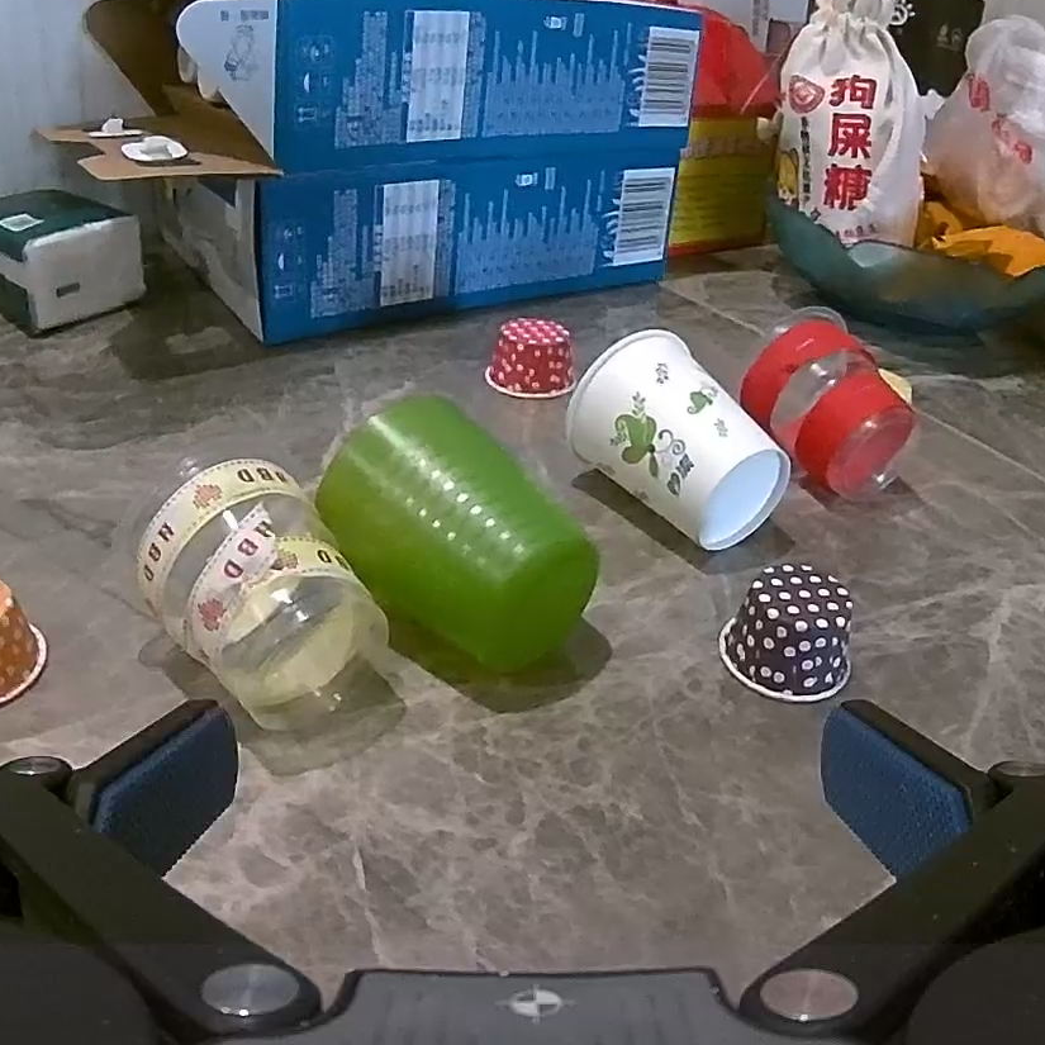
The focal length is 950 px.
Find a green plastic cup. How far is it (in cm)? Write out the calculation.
Position in the image: (438, 518)
Edge pixels: (352, 432), (559, 646)
Size in the image = √((559 - 352)² + (646 - 432)²) = 298 px
Real size ≈ 10.3 cm
Depth = focal length × real size / size in the image = 950 × 10.3 / 298 = 32.8 cm
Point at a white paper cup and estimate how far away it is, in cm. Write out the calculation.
Position in the image: (650, 416)
Edge pixels: (594, 362), (757, 526)
Size in the image = √((757 - 594)² + (526 - 362)²) = 231 px
Real size ≈ 10.0 cm
Depth = focal length × real size / size in the image = 950 × 10.0 / 231 = 41.1 cm
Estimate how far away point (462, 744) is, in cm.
29.7
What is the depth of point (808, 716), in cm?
31.8
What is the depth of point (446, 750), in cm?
29.4
